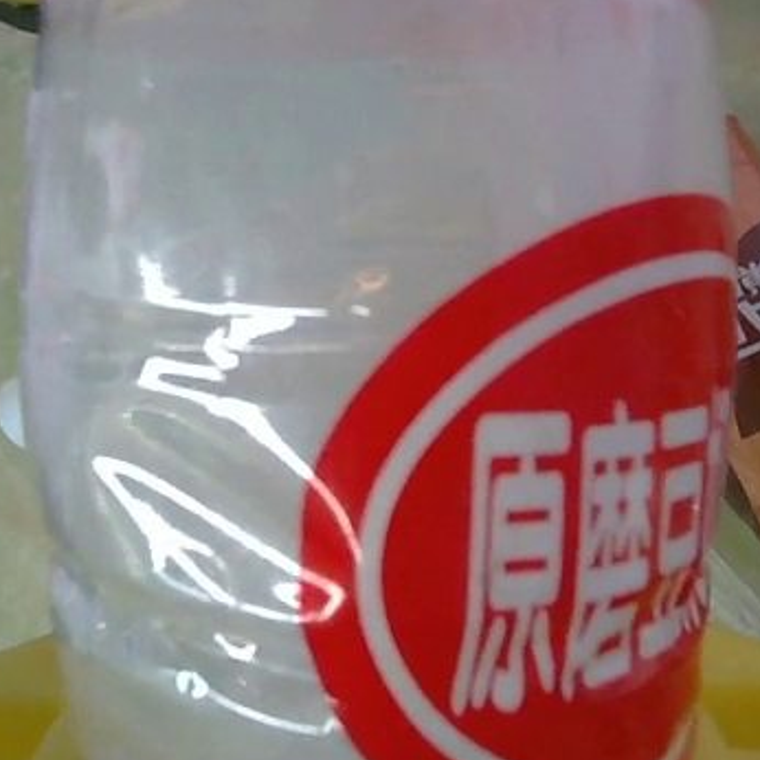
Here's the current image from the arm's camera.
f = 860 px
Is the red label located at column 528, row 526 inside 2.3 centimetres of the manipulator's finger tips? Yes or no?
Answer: No
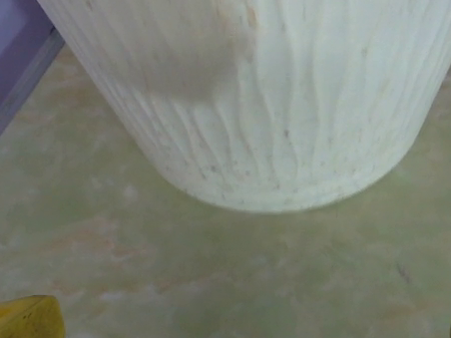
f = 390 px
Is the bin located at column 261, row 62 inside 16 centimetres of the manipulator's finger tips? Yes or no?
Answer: Yes
